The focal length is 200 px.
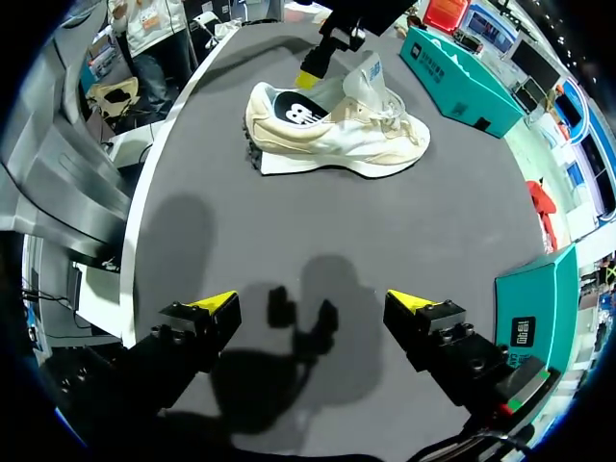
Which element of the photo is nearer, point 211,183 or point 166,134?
point 211,183

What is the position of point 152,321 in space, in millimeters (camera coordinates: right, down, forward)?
(-226, 143, 201)

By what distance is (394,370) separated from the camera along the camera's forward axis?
0.205 meters

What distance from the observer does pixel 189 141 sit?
11.97 inches

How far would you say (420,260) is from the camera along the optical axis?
0.259 metres

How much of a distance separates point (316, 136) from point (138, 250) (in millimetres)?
312

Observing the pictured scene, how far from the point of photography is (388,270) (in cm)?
25.2

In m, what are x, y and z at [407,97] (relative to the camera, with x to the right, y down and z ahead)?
(0.240, -0.306, 0.392)

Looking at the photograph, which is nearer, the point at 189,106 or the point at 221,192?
the point at 221,192

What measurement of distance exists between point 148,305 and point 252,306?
0.546ft

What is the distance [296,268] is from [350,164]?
0.163 meters

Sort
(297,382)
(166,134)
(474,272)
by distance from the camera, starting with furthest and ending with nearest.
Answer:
(166,134) > (474,272) > (297,382)

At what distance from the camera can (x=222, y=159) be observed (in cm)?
29.3

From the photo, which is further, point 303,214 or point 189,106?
point 189,106

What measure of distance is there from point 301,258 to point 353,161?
151 mm

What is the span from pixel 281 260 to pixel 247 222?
6.7 centimetres

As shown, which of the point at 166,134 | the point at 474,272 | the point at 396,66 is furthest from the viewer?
the point at 396,66

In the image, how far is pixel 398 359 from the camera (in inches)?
8.28

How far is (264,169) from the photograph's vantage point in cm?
27.6

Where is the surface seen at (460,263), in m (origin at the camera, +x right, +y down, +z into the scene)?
(0.244, 0.067, 0.261)

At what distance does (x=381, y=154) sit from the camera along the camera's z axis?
258mm

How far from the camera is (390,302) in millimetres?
98
